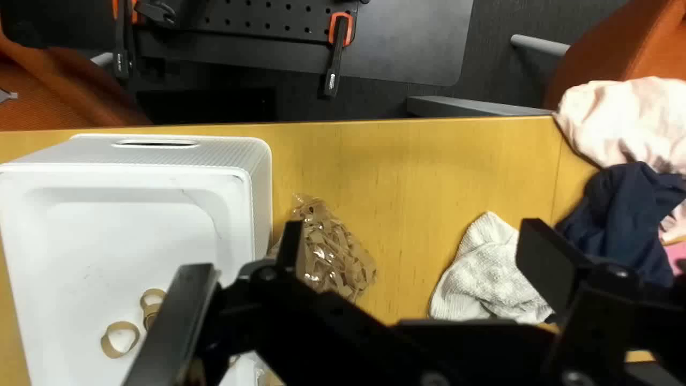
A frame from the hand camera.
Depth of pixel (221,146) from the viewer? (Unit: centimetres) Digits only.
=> 49.8
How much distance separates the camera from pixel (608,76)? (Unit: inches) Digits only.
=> 26.5
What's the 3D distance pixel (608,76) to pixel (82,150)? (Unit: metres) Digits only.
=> 0.803
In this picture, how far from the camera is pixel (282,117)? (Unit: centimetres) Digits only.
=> 129.4
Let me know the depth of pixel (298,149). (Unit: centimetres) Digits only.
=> 56.5
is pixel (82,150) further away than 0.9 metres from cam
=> nope
